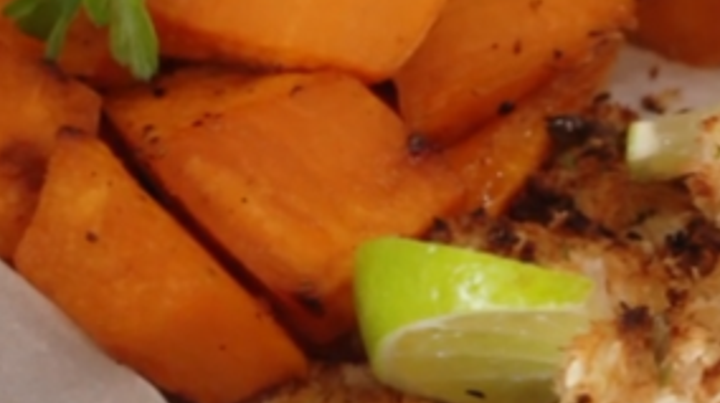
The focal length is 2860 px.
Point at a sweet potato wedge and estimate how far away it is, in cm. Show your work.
Position in the image: (282, 178)
Endpoints: (117, 92), (417, 234)
Span in the image = sqrt((417 - 117)**2 + (234 - 92)**2) = 332 px
Real span ~ 4.2 cm
Distance = focal length * real span / span in the image = 2860 * 4.2 / 332 = 36.2 cm
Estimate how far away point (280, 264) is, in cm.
35.5
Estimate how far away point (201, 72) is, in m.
0.37
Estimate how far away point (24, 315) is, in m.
0.35
